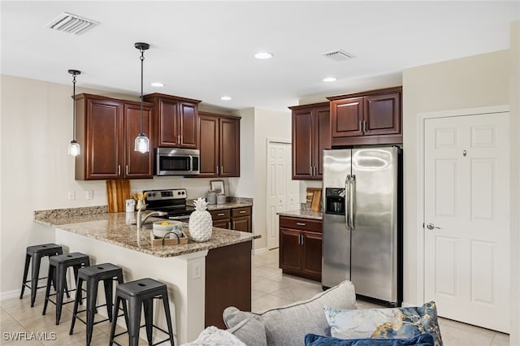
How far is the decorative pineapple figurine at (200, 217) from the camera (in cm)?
287.3
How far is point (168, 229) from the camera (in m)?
2.855
